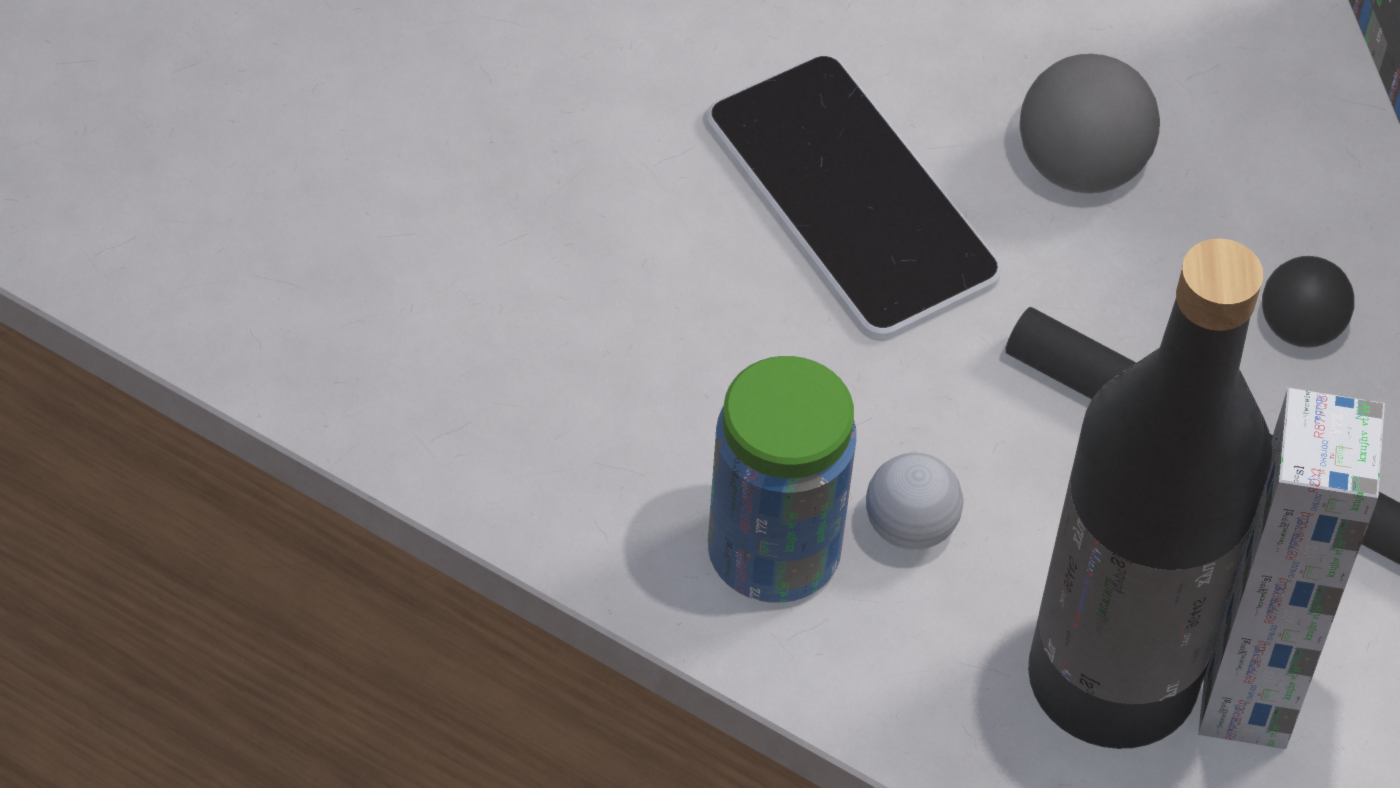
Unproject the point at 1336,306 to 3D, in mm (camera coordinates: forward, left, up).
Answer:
(1637, -294, 40)

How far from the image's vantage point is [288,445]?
5.300ft

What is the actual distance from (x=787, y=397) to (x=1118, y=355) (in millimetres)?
205

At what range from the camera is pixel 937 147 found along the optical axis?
5.663 ft

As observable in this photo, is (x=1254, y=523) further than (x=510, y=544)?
No

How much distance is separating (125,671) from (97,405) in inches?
8.45

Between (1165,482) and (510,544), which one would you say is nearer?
(1165,482)

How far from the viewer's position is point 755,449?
148.4 centimetres

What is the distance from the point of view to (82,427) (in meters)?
2.455

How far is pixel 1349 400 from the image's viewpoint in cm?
140.1

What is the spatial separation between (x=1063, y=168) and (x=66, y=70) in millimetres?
487

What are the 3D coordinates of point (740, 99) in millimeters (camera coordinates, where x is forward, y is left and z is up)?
(1728, -20, 143)

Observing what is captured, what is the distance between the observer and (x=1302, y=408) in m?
1.398

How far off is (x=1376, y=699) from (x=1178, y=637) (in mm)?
142

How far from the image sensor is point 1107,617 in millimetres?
1460

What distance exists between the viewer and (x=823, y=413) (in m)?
1.495

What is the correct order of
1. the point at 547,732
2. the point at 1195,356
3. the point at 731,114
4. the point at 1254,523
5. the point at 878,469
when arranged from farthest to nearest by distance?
1. the point at 547,732
2. the point at 731,114
3. the point at 878,469
4. the point at 1254,523
5. the point at 1195,356
